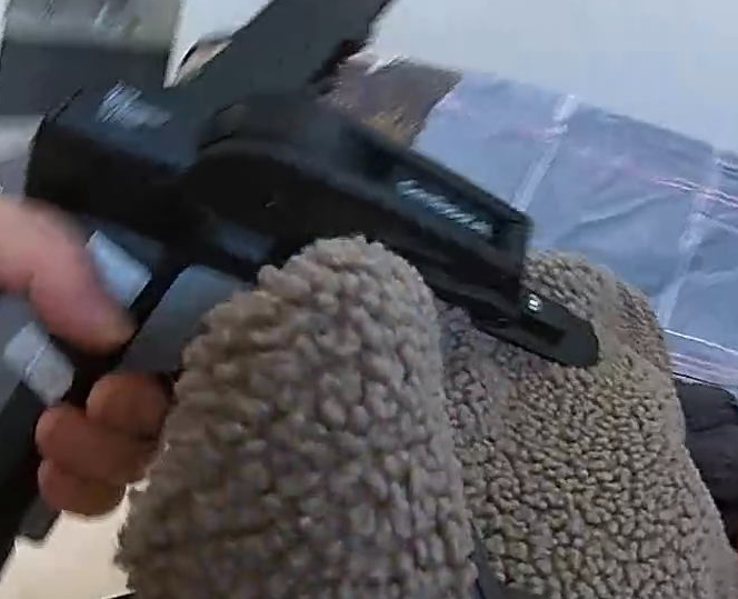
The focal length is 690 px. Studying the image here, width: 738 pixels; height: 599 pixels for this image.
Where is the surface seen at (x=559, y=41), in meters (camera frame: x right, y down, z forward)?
(0.415, -0.564, 1.366)

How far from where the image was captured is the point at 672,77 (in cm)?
126.2

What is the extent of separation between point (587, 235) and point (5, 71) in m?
2.764

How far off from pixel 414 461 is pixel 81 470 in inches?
3.45

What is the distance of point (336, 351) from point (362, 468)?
0.050ft

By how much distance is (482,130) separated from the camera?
4.218ft

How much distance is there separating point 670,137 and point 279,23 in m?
1.209

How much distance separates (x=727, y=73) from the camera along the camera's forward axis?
1.211 meters

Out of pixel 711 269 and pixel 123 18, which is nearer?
pixel 711 269

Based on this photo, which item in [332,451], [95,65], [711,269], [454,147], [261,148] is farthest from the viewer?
[95,65]

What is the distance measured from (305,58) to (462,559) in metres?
0.123

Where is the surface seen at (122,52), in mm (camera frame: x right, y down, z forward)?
(-1245, -1300, 3197)

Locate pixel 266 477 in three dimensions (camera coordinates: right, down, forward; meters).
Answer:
(-0.013, 0.022, 0.082)

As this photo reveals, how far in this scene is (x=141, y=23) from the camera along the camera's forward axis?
3499 millimetres

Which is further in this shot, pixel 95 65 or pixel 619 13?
pixel 95 65

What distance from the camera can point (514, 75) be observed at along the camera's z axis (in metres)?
1.417

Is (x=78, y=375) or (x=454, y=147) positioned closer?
(x=78, y=375)

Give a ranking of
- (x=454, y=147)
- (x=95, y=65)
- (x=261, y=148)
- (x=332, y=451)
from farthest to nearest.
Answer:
(x=95, y=65), (x=454, y=147), (x=261, y=148), (x=332, y=451)

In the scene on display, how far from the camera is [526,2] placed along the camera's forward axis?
139.2cm

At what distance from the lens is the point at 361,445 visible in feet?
0.278

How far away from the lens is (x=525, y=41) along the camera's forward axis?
1.402 metres

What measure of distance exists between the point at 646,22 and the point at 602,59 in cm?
13.1

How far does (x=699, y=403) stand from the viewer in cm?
51.5
